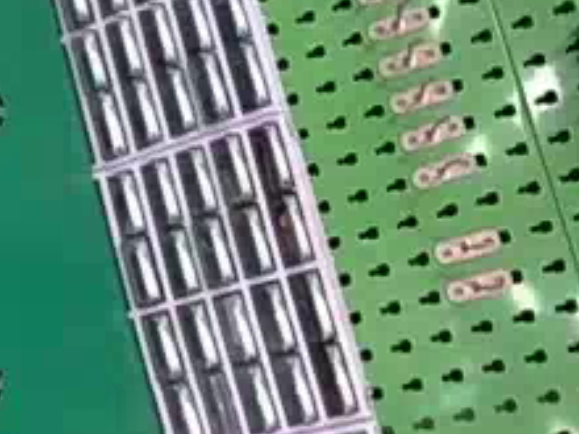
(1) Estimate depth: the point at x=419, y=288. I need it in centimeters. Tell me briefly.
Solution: Its depth is about 72.5 cm.
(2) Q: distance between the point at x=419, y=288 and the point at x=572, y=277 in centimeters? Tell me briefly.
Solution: I'd say 17.7 cm.
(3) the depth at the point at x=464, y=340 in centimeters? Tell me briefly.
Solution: It's 71.3 cm away.
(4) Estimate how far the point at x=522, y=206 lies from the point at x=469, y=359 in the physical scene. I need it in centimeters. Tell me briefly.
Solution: approx 19.8 cm
